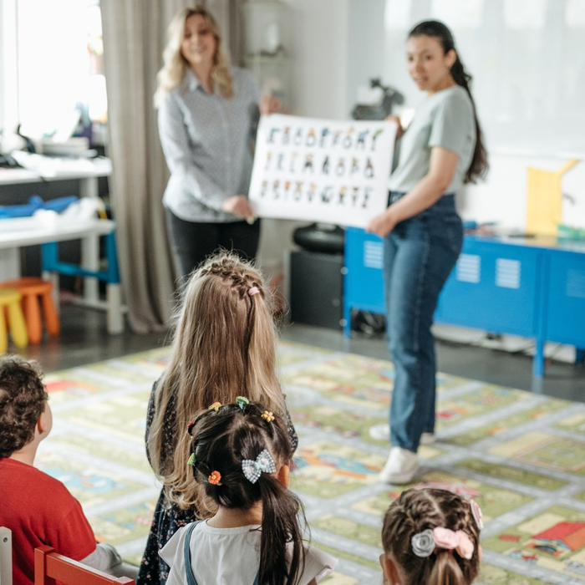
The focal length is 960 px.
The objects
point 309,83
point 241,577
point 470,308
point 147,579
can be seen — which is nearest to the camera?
point 241,577

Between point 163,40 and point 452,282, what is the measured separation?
2.11 m

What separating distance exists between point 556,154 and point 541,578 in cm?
269

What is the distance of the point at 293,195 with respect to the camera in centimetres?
403

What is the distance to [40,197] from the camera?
225 inches

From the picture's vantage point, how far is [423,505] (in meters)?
1.31

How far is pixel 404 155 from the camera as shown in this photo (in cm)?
321

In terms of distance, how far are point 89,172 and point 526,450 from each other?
3071 millimetres

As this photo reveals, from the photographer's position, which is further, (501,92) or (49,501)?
(501,92)

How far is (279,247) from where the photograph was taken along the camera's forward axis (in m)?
5.99

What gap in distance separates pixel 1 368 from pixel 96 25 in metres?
4.69

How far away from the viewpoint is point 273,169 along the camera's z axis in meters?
4.05

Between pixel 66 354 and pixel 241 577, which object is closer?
pixel 241 577

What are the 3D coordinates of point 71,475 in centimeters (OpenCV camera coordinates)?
(-76, 63, 330)

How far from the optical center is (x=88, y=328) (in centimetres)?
546

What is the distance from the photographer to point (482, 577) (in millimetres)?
2570

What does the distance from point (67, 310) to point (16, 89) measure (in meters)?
1.37

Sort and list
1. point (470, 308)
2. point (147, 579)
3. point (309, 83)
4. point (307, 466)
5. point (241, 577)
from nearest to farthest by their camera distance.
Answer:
point (241, 577), point (147, 579), point (307, 466), point (470, 308), point (309, 83)

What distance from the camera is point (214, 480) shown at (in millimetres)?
1484

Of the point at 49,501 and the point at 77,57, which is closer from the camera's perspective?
the point at 49,501

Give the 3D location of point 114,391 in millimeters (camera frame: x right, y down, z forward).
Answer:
(-787, 439, 4266)

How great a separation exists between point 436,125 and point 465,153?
15cm

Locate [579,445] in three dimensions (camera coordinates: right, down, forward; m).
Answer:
(1.08, 0.57, 3.61)
